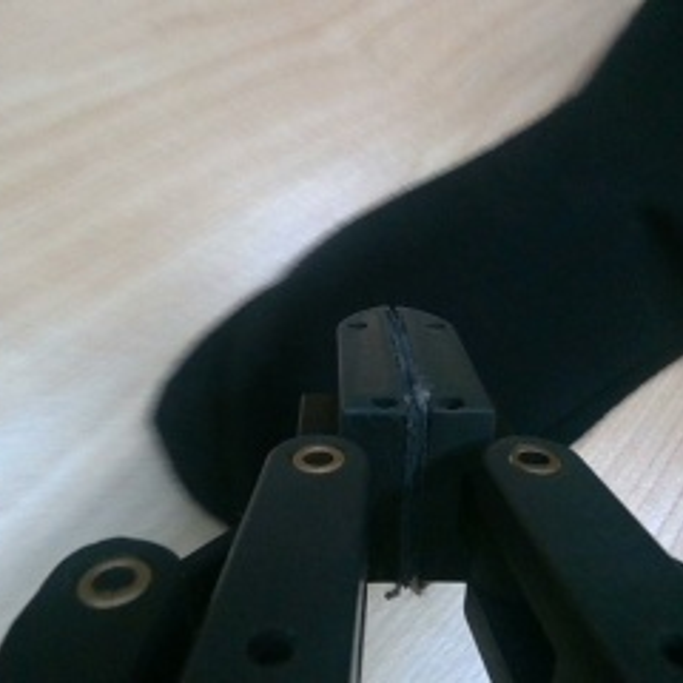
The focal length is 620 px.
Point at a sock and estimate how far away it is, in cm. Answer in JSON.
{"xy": [587, 240], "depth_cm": 19.1}
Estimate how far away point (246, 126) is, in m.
0.195
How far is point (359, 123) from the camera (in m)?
0.203
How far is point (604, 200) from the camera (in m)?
0.199
